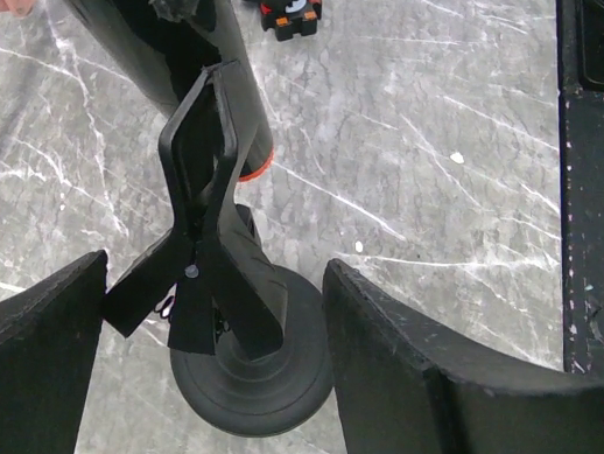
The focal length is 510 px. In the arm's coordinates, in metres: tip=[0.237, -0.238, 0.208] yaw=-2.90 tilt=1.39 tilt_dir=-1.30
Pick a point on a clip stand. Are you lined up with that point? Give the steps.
Clip stand: at (282, 371)
Going straight down, the gripper lands at: (214, 267)
Error right in the image ≈ 0.013 m
Error up in the image ≈ 0.006 m (measured in the arm's xy plane; from this camera angle, the point appears below the landing spot)
Image right, in the arm's axes = (cos(yaw), sin(yaw)) = (cos(-2.90), sin(-2.90)) = (-0.971, -0.239)
Image up, in the arm's axes = (-sin(yaw), cos(yaw)) = (0.239, -0.971)
Move = error right × image right + error up × image up = 0.013 × (-0.971, -0.239) + 0.006 × (0.239, -0.971) = (-0.011, -0.009) m
New position = tip + move = (0.237, -0.238) + (-0.011, -0.009) = (0.226, -0.247) m
Distance to move = √((-0.011)² + (-0.009)²) = 0.014 m
Lined up (within 0.02 m)? 0.014 < 0.02, so yes
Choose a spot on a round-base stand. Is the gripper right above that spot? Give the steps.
Round-base stand: at (255, 398)
Going straight down, the gripper lands at: (214, 267)
Error right in the image ≈ -0.004 m
Error up in the image ≈ -0.009 m
Image right, in the arm's axes = (cos(yaw), sin(yaw)) = (cos(-2.90), sin(-2.90)) = (-0.971, -0.239)
Image up, in the arm's axes = (-sin(yaw), cos(yaw)) = (0.239, -0.971)
Move = error right × image right + error up × image up = -0.004 × (-0.971, -0.239) + (-0.009) × (0.239, -0.971) = (0.002, 0.010) m
New position = tip + move = (0.237, -0.238) + (0.002, 0.010) = (0.239, -0.228) m
Distance to move = √(0.002² + 0.010²) = 0.010 m
Lined up (within 0.02 m)? 0.010 < 0.02, so yes
